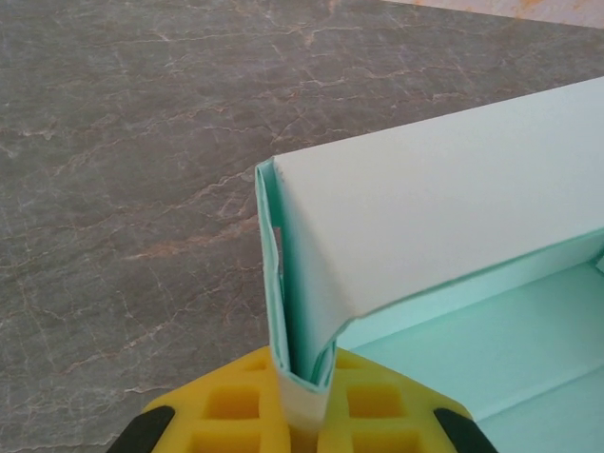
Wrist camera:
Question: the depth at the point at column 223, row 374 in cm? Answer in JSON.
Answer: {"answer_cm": 7.6}

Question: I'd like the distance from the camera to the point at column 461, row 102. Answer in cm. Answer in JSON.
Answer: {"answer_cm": 37.6}

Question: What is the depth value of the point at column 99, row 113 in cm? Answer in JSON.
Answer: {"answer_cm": 28.1}

